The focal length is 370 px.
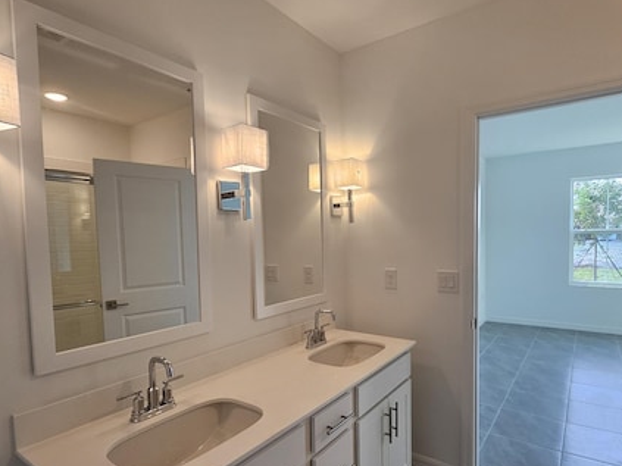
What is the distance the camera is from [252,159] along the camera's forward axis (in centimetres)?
171

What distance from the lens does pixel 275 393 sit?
1422 millimetres

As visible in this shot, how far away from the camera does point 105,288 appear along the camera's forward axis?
1.37 m

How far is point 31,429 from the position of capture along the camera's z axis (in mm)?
1141

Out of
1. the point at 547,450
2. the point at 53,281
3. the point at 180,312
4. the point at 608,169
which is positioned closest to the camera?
the point at 53,281

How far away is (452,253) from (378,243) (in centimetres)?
48

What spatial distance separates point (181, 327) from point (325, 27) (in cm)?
186

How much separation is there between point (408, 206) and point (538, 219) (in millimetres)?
4350

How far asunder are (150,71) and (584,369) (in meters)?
4.56

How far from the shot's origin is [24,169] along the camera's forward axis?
1194 mm

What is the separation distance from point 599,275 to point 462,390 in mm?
4510

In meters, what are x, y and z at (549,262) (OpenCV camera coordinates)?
(3.66, 0.47, 5.37)

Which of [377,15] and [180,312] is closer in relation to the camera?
[180,312]

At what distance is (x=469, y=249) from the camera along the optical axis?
6.61 feet

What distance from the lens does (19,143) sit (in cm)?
119

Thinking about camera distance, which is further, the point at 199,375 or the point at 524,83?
the point at 524,83

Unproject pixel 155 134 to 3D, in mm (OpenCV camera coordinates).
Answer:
(-604, -377, 1551)

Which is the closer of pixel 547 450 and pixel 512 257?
pixel 547 450

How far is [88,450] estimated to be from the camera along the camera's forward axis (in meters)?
1.09

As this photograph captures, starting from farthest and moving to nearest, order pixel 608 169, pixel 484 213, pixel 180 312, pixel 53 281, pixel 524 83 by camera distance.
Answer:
1. pixel 484 213
2. pixel 608 169
3. pixel 524 83
4. pixel 180 312
5. pixel 53 281

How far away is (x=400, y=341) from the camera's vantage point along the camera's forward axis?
80.6 inches

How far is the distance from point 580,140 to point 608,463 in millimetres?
4231

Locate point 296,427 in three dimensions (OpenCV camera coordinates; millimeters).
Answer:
(-46, 669, 1222)
